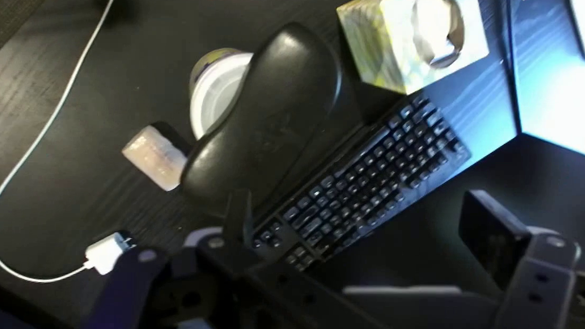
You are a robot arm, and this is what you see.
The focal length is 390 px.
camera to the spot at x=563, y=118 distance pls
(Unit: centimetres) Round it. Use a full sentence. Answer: In this image, the depth of the spot at x=563, y=118 is roughly 69 centimetres.
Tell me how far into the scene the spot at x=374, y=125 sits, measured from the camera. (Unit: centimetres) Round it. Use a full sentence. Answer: Along the camera's viewing axis, the spot at x=374, y=125 is 58 centimetres out.
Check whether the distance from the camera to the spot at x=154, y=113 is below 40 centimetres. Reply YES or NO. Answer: NO
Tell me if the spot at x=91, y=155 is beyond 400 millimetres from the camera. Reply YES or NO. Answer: YES
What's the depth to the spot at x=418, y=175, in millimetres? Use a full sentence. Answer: Seen from the camera, the spot at x=418, y=175 lies at a depth of 591 millimetres.
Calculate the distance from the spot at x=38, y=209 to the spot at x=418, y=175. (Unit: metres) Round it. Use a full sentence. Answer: The distance of the spot at x=38, y=209 from the spot at x=418, y=175 is about 0.54 metres.
